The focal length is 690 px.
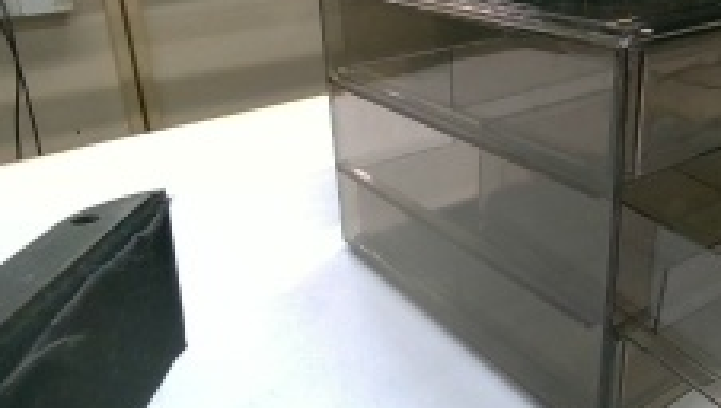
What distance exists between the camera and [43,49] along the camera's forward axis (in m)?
1.128

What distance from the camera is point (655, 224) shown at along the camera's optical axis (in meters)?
0.157

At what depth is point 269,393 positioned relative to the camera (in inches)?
8.43

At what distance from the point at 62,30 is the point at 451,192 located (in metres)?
1.076

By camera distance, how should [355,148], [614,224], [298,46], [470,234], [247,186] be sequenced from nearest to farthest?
[614,224], [470,234], [355,148], [247,186], [298,46]

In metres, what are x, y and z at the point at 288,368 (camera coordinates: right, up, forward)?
(-0.022, -0.051, 0.225)

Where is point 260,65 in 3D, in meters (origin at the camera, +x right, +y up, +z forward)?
(-0.183, 0.258, 1.301)

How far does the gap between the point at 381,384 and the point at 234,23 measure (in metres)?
1.125

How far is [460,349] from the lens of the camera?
0.737 ft

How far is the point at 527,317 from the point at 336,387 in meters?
0.062

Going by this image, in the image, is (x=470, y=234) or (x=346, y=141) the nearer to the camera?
(x=470, y=234)

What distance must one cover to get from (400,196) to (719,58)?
11.4 cm

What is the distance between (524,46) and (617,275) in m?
0.060

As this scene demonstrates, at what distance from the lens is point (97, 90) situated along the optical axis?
119.0 cm

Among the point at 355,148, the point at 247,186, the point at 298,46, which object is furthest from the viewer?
the point at 298,46

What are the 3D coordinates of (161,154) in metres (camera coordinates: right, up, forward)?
(-0.111, 0.028, 0.405)

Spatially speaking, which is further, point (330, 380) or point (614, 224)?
point (330, 380)

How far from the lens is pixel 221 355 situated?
0.234 meters

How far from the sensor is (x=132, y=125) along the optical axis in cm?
124.4

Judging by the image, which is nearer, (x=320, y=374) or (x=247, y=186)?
(x=320, y=374)

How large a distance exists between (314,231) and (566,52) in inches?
6.76

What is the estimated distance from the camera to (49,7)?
109.8 cm

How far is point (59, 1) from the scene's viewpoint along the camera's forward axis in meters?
1.101
